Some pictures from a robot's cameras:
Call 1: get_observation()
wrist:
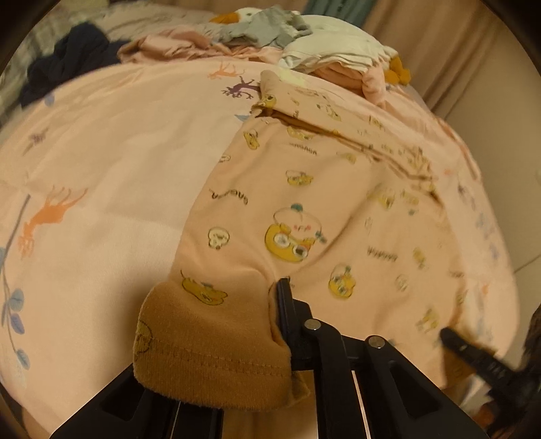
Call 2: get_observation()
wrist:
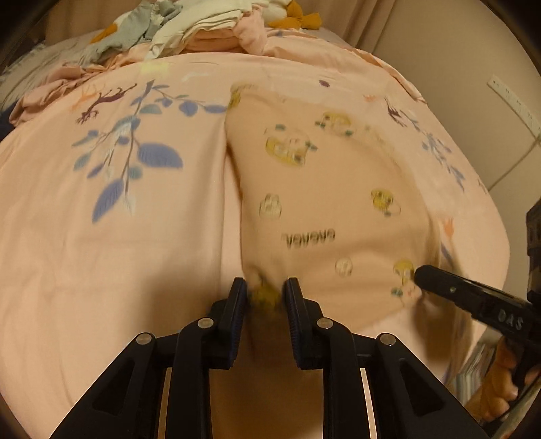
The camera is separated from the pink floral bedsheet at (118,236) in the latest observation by 4.4 inches.
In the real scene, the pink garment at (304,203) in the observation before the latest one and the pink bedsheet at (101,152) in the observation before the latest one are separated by 7.5 inches, point to point.
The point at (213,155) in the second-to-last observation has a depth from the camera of 6.6 inches.
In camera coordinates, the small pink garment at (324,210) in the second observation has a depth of 5.1 inches.
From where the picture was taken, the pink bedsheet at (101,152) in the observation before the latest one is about 5.2 inches away.
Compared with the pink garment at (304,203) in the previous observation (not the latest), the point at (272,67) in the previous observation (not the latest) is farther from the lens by 6.8 inches.
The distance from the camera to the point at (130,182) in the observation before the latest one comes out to 5.0 inches.
